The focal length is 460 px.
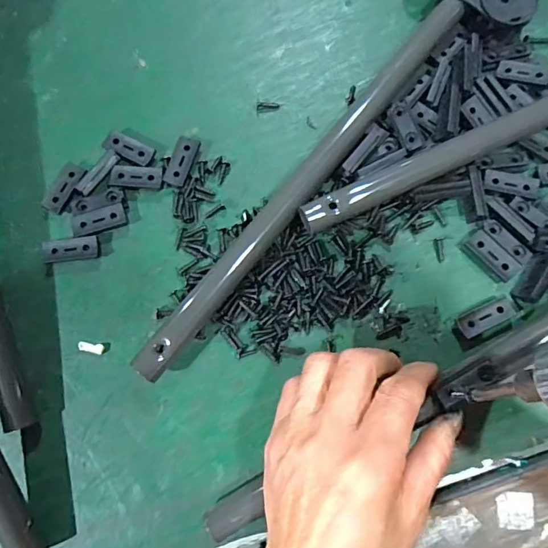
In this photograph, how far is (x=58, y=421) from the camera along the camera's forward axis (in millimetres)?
277

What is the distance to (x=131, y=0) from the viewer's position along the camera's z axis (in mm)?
342

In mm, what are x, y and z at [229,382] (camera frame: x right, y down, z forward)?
(-27, 67, 283)

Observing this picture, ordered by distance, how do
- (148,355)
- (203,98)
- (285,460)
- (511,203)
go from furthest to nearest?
1. (203,98)
2. (511,203)
3. (148,355)
4. (285,460)

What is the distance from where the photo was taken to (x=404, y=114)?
30.2cm

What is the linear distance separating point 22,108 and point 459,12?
12.32 inches

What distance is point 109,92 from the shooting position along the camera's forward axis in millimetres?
323

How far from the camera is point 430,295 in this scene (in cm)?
28.9

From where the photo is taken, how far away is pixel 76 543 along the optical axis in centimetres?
26.3

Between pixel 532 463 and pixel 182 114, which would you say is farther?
pixel 182 114

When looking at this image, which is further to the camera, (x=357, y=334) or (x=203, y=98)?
(x=203, y=98)

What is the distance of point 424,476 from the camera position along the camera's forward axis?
0.215 m

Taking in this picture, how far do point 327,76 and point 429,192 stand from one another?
113 mm

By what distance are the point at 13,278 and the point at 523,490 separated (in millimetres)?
332

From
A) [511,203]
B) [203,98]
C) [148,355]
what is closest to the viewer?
[148,355]

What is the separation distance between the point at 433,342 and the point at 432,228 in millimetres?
74

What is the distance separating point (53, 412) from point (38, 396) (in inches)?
0.56

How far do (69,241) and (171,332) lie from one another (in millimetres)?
96

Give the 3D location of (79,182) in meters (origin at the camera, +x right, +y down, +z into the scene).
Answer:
(-0.129, -0.061, 0.303)

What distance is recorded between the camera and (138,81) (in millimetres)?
328

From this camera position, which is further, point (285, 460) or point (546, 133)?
point (546, 133)

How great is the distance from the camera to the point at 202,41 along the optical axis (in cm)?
33.5

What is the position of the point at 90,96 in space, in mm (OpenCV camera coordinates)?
(-129, -125, 320)
